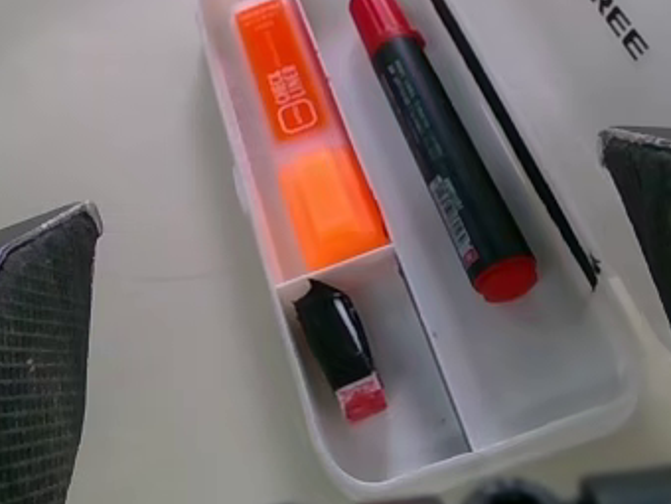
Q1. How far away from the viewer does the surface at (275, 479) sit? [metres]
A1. The depth is 0.210 m.

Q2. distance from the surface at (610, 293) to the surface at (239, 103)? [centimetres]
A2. 13.4 cm

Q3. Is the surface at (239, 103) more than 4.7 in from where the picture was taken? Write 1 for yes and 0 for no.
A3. 1

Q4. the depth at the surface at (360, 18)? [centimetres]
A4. Around 26.4 cm.

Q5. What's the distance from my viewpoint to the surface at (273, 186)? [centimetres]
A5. It's roughly 24.7 cm from the lens.

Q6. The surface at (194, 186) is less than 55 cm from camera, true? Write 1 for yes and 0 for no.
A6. 1

